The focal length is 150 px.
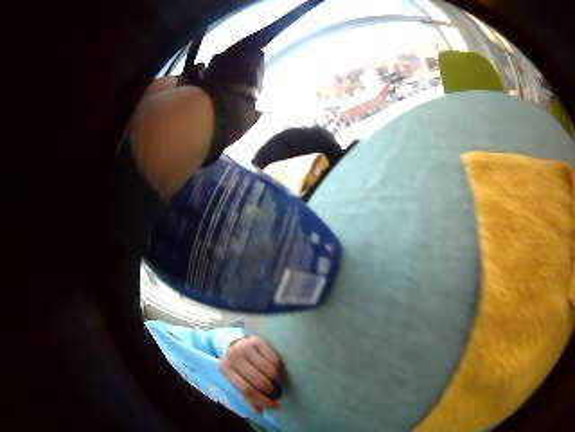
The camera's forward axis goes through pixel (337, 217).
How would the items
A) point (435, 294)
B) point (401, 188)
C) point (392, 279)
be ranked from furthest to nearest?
point (401, 188), point (392, 279), point (435, 294)

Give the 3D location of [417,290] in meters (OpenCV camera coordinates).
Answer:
(0.063, 0.056, 0.094)

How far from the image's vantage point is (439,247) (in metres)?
0.099

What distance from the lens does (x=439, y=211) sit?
113 mm

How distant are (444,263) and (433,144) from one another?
150 mm

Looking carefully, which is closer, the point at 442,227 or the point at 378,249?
the point at 442,227

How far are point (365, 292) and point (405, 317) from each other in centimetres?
4.7

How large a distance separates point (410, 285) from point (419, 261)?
0.021 metres

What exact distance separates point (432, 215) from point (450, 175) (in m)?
0.050

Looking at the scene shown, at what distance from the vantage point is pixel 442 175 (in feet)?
0.407

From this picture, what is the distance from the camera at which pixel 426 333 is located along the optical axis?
71mm

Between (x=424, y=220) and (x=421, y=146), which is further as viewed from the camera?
(x=421, y=146)

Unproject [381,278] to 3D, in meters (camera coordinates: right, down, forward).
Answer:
(0.041, 0.055, 0.125)

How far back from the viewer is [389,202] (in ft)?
0.538

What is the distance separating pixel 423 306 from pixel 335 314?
0.301 ft

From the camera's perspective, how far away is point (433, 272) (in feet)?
0.303

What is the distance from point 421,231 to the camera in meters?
0.118

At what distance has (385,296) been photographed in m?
0.112

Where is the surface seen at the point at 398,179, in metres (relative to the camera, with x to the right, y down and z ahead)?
(0.076, -0.049, 0.171)

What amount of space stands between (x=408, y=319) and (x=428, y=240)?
6.7 cm

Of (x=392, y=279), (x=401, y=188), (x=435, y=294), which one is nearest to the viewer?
(x=435, y=294)

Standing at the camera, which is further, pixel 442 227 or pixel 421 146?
pixel 421 146

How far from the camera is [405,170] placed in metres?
0.169
